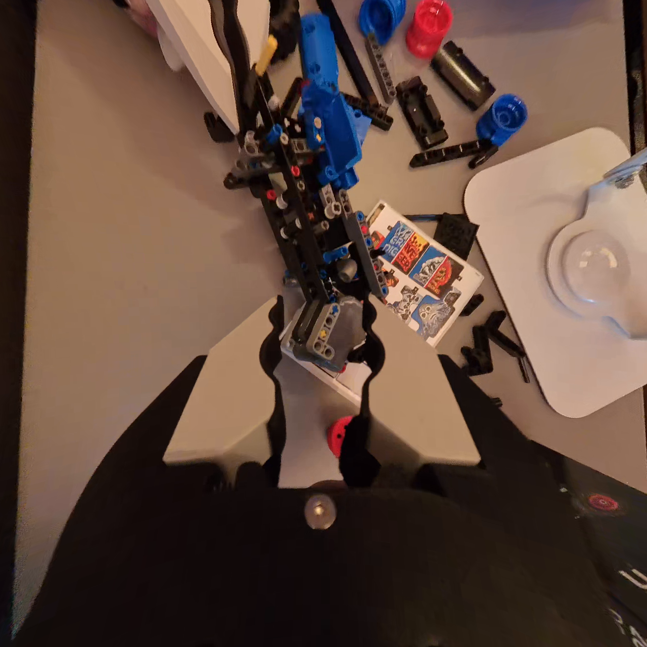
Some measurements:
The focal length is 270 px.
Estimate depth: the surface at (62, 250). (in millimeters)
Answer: 196 millimeters
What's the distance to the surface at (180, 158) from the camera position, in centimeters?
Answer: 20.8 centimeters
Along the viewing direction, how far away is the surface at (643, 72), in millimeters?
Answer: 257 millimeters
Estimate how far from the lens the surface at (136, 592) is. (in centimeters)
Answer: 4.0 centimeters
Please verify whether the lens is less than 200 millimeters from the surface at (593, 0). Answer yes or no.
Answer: No
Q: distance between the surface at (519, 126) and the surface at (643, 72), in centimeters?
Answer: 17.0 centimeters
